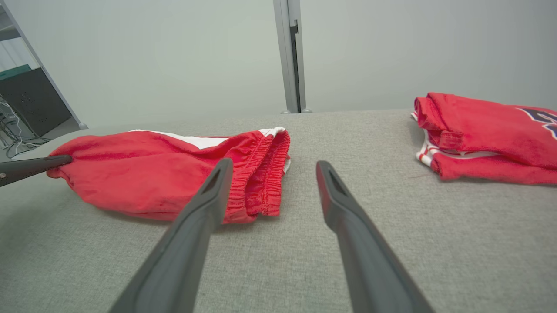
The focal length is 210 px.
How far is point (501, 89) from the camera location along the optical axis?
553 millimetres

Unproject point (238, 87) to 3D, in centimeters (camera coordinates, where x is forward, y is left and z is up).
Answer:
(69.9, 13.1, 21.7)

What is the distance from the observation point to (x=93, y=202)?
22.2 cm

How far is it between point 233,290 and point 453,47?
71.4cm

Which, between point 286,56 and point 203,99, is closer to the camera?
point 286,56

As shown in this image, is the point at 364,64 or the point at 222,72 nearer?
the point at 364,64

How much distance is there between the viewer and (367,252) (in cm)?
6.4

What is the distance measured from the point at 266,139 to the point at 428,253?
0.556ft

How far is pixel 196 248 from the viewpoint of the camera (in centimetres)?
6.6

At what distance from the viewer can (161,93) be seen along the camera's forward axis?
0.77 metres

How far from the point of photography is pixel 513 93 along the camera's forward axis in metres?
0.55

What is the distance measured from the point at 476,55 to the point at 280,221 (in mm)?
683

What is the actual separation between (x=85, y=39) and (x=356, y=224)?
3.343 ft

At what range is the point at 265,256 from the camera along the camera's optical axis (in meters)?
0.17

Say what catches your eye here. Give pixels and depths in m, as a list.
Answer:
- elastic waistband (261,173): 0.206 m

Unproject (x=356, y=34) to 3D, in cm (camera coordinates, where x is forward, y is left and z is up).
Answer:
(55.3, -20.5, 31.4)

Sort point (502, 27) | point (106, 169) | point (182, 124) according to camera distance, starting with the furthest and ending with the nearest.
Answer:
point (502, 27)
point (182, 124)
point (106, 169)

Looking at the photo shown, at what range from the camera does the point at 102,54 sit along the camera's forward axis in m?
0.72
